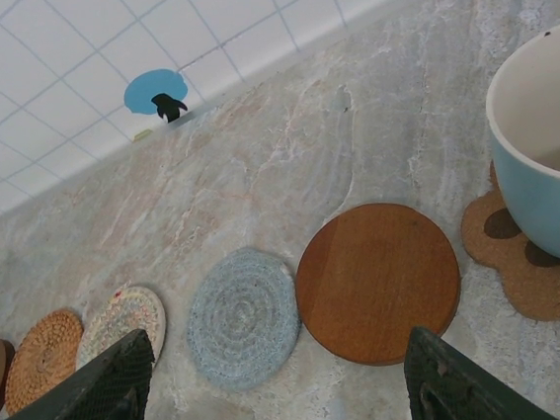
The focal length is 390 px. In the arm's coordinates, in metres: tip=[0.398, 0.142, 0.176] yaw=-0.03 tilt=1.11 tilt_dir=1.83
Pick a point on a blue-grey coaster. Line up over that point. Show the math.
Blue-grey coaster: pixel (243, 321)
Where the gripper would land: (422, 411)
Offset right in the image ≈ -0.118 m
Offset up in the image ≈ 0.065 m
Image right, in the arm's axes = (cos(yaw), sin(yaw)) = (cos(-0.03), sin(-0.03)) = (1.000, -0.030)
Image up, in the arm's axes = (-sin(yaw), cos(yaw)) = (0.030, 1.000)
Move = offset right × image right + offset up × image up = -0.118 × (1.000, -0.030) + 0.065 × (0.030, 1.000) = (-0.116, 0.069) m
New position = tip + move = (0.398, 0.142) + (-0.116, 0.069) = (0.282, 0.211) m
Length of the move = √((-0.116)² + 0.069²) = 0.135 m
Lined up already (within 0.02 m)? 0.135 ≥ 0.02, so no
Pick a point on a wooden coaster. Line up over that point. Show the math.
Wooden coaster: pixel (379, 274)
Where the gripper would land: (422, 411)
Offset right in the image ≈ -0.009 m
Offset up in the image ≈ 0.080 m
Image right, in the arm's axes = (cos(yaw), sin(yaw)) = (cos(-0.03), sin(-0.03)) = (1.000, -0.030)
Image up, in the arm's axes = (-sin(yaw), cos(yaw)) = (0.030, 1.000)
Move = offset right × image right + offset up × image up = -0.009 × (1.000, -0.030) + 0.080 × (0.030, 1.000) = (-0.007, 0.080) m
New position = tip + move = (0.398, 0.142) + (-0.007, 0.080) = (0.391, 0.222) m
Length of the move = √((-0.007)² + 0.080²) = 0.080 m
Lined up already (within 0.02 m)? 0.080 ≥ 0.02, so no
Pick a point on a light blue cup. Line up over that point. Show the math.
Light blue cup: pixel (535, 91)
Where the gripper would land: (422, 411)
Offset right in the image ≈ 0.093 m
Offset up in the image ≈ 0.118 m
Image right, in the arm's axes = (cos(yaw), sin(yaw)) = (cos(-0.03), sin(-0.03)) = (1.000, -0.030)
Image up, in the arm's axes = (-sin(yaw), cos(yaw)) = (0.030, 1.000)
Move = offset right × image right + offset up × image up = 0.093 × (1.000, -0.030) + 0.118 × (0.030, 1.000) = (0.097, 0.115) m
New position = tip + move = (0.398, 0.142) + (0.097, 0.115) = (0.495, 0.257) m
Length of the move = √(0.097² + 0.115²) = 0.150 m
Lined up already (within 0.02 m)? 0.150 ≥ 0.02, so no
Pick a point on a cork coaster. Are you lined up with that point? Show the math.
Cork coaster: pixel (43, 361)
Where the gripper would land: (422, 411)
Offset right in the image ≈ -0.359 m
Offset up in the image ≈ 0.057 m
Image right, in the arm's axes = (cos(yaw), sin(yaw)) = (cos(-0.03), sin(-0.03)) = (1.000, -0.030)
Image up, in the arm's axes = (-sin(yaw), cos(yaw)) = (0.030, 1.000)
Move = offset right × image right + offset up × image up = -0.359 × (1.000, -0.030) + 0.057 × (0.030, 1.000) = (-0.357, 0.068) m
New position = tip + move = (0.398, 0.142) + (-0.357, 0.068) = (0.041, 0.210) m
Length of the move = √((-0.357)² + 0.068²) = 0.363 m
Lined up (within 0.02 m)? 0.363 ≥ 0.02, so no
